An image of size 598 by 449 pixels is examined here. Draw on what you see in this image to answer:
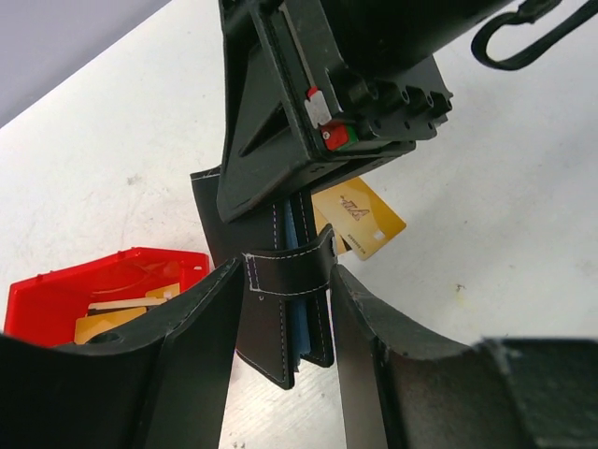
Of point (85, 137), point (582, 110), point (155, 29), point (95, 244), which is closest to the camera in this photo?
point (582, 110)

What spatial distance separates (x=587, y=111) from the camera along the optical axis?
34.0 centimetres

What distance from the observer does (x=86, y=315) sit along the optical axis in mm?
392

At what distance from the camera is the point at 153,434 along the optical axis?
6.9 centimetres

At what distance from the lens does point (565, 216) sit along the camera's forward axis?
12.29 inches

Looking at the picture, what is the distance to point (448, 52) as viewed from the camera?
403 mm

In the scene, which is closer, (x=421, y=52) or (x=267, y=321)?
(x=421, y=52)

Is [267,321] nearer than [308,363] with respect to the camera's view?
Yes

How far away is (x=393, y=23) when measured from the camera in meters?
0.102

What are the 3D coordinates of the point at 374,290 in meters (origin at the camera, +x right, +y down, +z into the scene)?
(0.070, 0.056, 0.332)

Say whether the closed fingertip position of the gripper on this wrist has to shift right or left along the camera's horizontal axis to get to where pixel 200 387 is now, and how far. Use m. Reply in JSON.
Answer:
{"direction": "left", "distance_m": 0.019}

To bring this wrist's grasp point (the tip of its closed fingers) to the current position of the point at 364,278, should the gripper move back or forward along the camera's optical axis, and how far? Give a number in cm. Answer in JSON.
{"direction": "forward", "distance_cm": 18.8}

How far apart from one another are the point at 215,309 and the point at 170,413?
0.119ft

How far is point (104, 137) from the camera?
495 millimetres

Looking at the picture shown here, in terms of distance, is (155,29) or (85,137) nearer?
(85,137)

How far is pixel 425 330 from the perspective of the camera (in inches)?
3.23

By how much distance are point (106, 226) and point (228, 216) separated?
1.093 ft

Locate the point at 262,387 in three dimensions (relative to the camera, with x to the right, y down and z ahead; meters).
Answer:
(-0.031, 0.141, 0.326)

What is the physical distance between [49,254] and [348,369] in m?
0.470

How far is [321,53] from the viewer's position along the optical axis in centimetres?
9.7

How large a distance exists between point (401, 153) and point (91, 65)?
59.3 centimetres

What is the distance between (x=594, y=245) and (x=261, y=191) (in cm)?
30.2

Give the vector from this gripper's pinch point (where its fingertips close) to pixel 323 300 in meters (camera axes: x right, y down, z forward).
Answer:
(0.016, 0.014, 0.008)

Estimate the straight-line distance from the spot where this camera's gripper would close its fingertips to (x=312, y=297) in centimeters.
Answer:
2.0

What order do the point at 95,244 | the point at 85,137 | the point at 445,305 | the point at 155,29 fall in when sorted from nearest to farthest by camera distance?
the point at 445,305 → the point at 95,244 → the point at 85,137 → the point at 155,29

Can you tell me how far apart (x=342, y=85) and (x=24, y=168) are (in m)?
0.576

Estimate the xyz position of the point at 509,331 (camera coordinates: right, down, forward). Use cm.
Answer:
(17.1, 8.3, 29.2)
